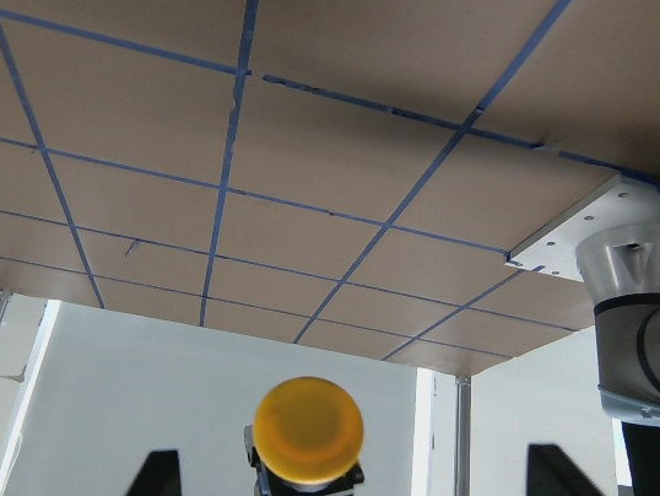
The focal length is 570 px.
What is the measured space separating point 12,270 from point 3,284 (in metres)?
0.132

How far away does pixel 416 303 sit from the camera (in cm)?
109.8

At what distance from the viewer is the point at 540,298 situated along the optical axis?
1002mm

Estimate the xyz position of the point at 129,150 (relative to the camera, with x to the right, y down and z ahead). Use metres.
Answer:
(-0.256, -0.124, 0.720)

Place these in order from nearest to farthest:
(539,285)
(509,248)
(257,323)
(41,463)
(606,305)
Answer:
(606,305) < (509,248) < (539,285) < (257,323) < (41,463)

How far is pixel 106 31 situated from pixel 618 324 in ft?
2.159

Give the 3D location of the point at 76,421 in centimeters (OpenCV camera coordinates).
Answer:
(-75.3, 51.6, 166.3)

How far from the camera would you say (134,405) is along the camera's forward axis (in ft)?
5.561

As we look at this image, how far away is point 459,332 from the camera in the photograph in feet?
3.974

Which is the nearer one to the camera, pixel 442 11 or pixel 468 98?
pixel 442 11

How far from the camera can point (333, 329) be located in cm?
130.6

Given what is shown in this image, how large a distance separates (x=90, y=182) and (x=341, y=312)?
581 mm

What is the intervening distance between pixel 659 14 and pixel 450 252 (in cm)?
46.8

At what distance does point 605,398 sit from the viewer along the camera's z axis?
0.690 m

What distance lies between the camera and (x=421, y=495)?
5.776 ft

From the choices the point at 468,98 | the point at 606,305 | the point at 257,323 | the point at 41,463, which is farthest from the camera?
the point at 41,463

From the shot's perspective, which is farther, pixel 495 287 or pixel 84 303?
pixel 84 303

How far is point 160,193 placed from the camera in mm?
815

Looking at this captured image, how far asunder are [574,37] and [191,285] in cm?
86.1

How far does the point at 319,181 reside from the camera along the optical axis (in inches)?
29.05

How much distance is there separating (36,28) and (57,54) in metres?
0.034

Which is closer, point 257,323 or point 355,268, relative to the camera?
point 355,268

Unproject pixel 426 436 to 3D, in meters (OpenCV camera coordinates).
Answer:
(0.303, 0.593, 1.804)
